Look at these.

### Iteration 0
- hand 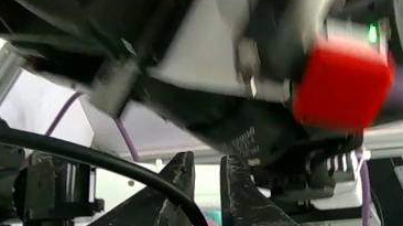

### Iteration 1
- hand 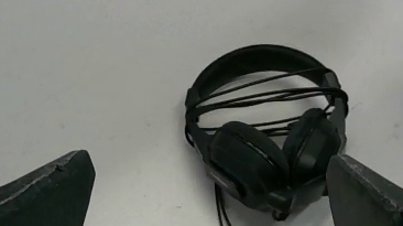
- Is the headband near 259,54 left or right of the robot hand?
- Hmm, right.
